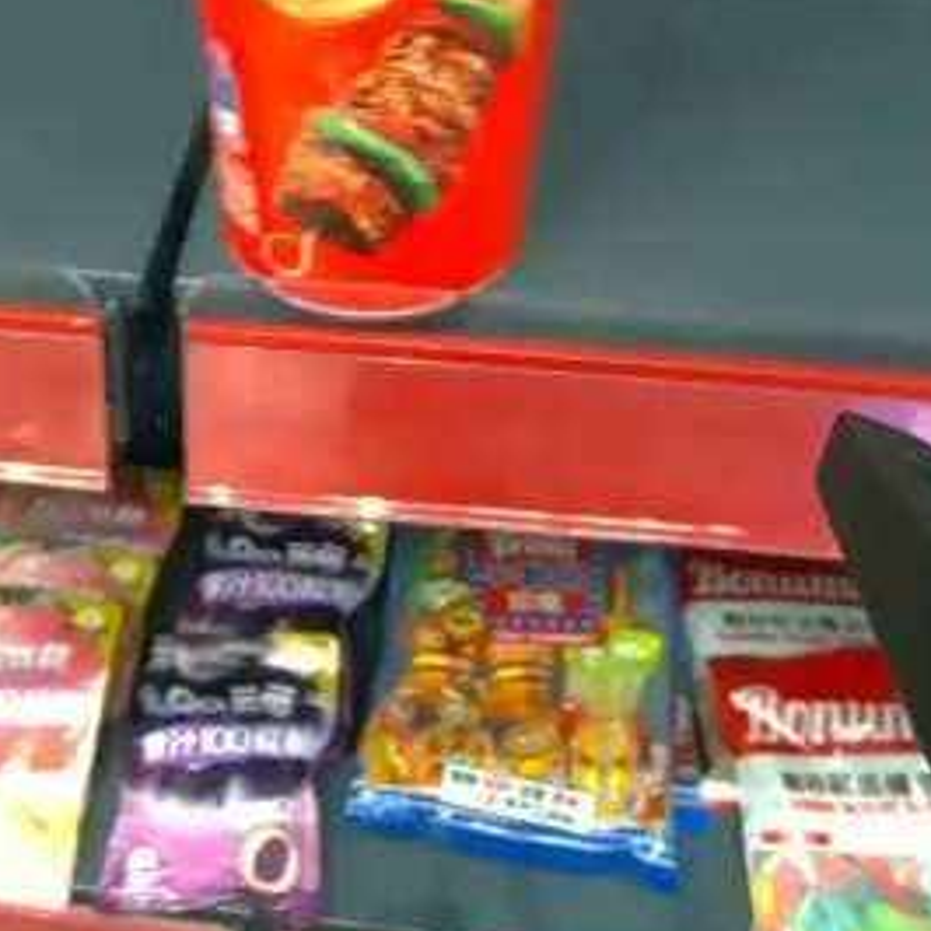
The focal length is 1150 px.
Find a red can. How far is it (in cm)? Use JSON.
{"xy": [372, 61], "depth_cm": 18.8}
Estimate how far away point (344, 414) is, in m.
0.236
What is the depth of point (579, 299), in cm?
23.1
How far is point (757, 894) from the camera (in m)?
0.557
